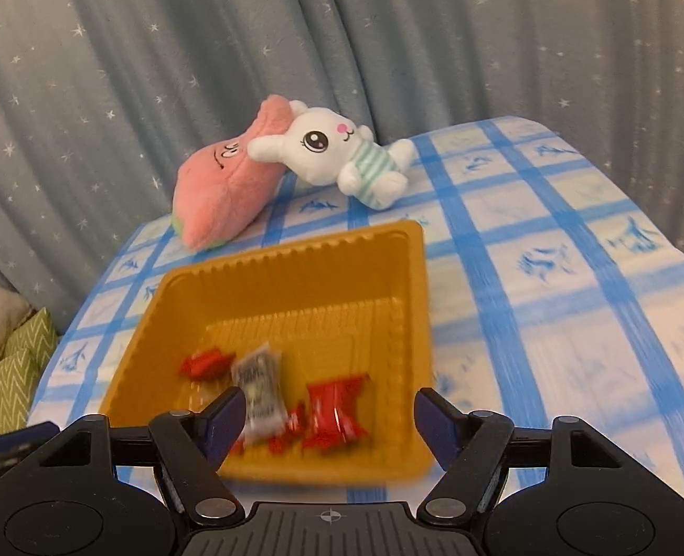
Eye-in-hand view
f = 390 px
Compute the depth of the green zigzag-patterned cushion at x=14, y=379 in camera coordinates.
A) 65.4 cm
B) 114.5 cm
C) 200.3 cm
A)
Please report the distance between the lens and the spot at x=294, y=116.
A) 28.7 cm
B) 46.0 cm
B)
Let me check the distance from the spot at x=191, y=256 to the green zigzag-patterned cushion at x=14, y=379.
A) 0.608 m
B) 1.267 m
A)
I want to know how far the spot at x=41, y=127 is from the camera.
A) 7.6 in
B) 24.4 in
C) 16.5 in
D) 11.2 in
B)
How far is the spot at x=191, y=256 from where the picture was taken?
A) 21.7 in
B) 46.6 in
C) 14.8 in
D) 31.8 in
A)
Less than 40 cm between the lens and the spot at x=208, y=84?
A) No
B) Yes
A)
